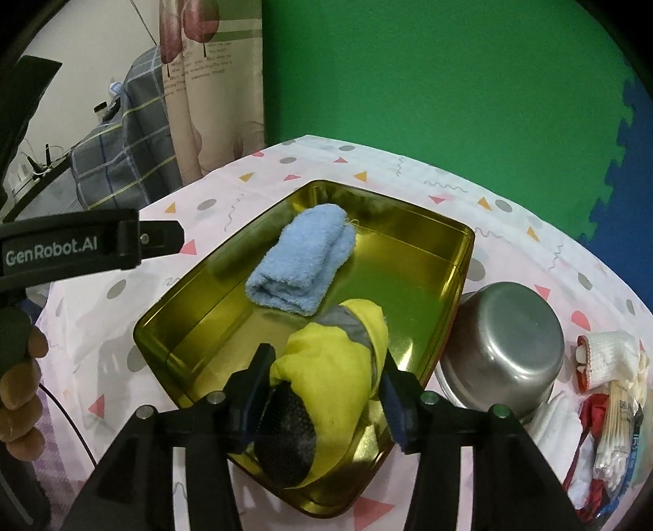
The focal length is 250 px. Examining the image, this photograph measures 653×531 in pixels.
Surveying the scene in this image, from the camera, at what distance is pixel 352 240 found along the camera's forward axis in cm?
22.8

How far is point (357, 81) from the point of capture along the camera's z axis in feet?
1.253

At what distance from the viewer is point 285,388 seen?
0.090m

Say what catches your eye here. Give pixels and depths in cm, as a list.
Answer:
- steel pot [505, 343]: 12.6 cm
- gold metal tray [212, 302]: 20.3 cm
- rolled light blue towel [302, 257]: 19.3 cm

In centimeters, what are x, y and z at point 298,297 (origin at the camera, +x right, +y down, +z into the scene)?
(-1.8, 1.3, 18.8)

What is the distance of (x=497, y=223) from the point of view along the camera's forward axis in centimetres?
27.1

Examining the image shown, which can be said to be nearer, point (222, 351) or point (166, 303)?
point (166, 303)

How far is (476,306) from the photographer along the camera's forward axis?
0.501 ft

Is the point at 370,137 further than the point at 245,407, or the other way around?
the point at 370,137

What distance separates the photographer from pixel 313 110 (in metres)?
0.499

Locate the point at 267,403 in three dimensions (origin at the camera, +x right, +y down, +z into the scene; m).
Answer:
(-0.022, 0.049, 0.091)

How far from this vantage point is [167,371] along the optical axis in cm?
16.1

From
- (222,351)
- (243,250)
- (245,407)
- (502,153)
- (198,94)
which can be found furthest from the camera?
(198,94)

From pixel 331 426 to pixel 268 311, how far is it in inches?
5.33

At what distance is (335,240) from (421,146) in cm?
32.0

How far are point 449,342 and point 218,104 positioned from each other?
567 mm

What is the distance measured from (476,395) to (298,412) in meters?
0.127

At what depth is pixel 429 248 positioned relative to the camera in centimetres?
22.6
